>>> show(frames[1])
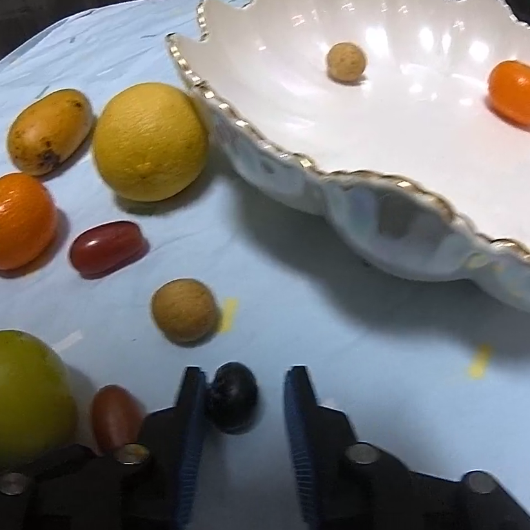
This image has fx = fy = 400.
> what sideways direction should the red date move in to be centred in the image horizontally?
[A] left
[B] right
[B]
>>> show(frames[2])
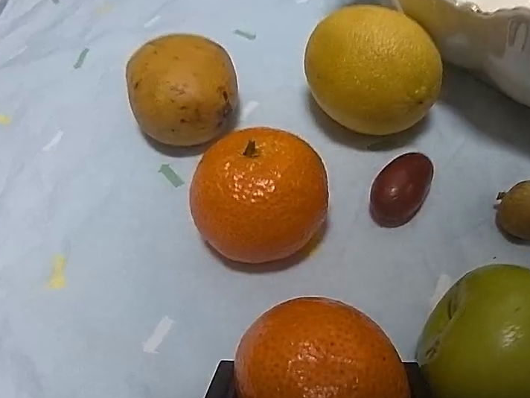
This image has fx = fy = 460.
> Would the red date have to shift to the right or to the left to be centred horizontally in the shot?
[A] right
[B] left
[B]
